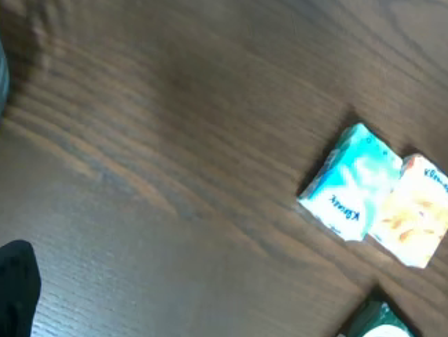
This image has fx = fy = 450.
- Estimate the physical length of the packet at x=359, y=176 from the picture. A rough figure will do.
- 3 in or so.
